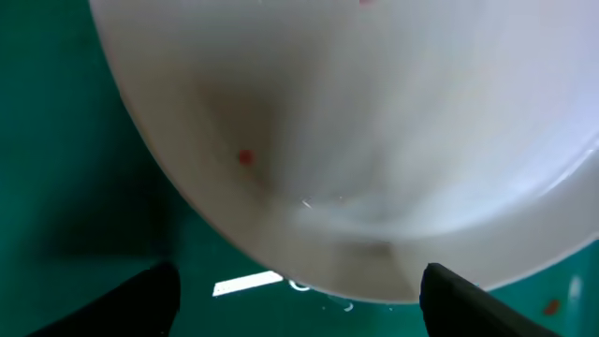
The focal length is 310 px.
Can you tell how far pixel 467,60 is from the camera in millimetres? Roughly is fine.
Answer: About 104 mm.
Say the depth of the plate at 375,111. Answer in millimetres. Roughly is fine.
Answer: Roughly 105 mm from the viewpoint.
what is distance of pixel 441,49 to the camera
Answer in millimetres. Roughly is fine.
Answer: Pixel 441,49 sits about 101 mm away.
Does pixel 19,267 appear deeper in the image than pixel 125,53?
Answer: Yes.
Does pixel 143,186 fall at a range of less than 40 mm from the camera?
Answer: No.
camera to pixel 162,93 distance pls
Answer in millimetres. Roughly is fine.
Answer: Close to 85 mm.
